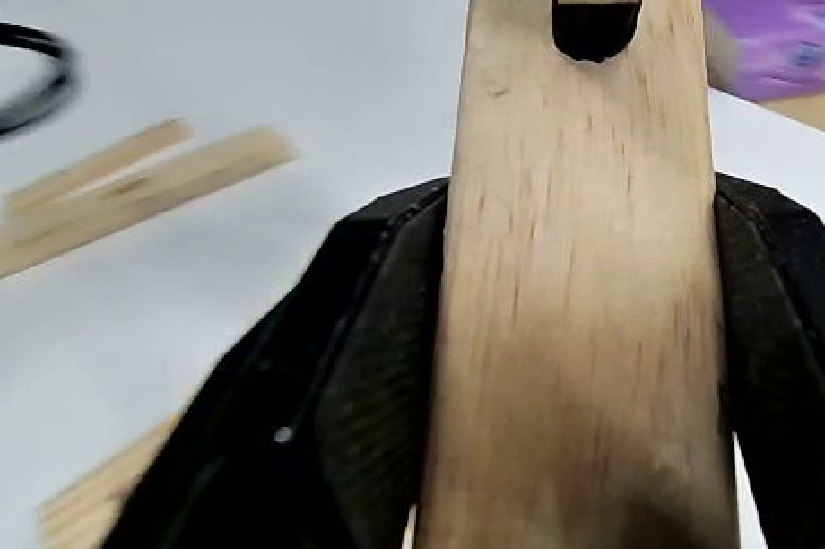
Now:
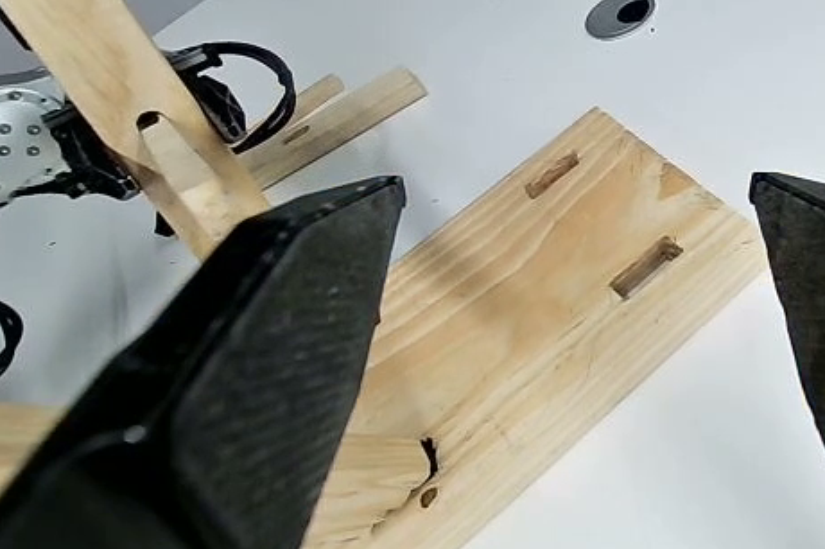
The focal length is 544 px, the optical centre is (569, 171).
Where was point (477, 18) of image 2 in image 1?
[354, 86]
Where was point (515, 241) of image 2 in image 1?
hidden
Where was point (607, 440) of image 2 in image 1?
hidden
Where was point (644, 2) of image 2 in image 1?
hidden
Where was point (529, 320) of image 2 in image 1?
hidden
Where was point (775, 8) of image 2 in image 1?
hidden
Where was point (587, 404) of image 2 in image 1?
hidden
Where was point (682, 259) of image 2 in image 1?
hidden
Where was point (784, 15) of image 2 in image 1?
hidden
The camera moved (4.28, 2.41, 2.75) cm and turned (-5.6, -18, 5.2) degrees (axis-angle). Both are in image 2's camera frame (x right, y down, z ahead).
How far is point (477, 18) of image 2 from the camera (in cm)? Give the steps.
Same point in image 1: (354, 86)
Lens distortion: small
With the camera's turn undone = (354, 86) rotated by (5.6, 18, -5.2) degrees = (524, 50)
Disparity in x = 524 - 477 = 47 px
Pixels from centre = 524 - 569 = -45 px
Depth = (focal length * move right - pixels from centre * move ahead) / disparity = (544 * 4.28 - (-45) * 2.75) / 47 = (2328.32 - (-123.75)) / 47 = 2452.07 / 47 = 52.2 cm
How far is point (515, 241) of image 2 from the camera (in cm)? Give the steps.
Same point in image 1: hidden, so can't triangulate
Depth: about 29.9 cm
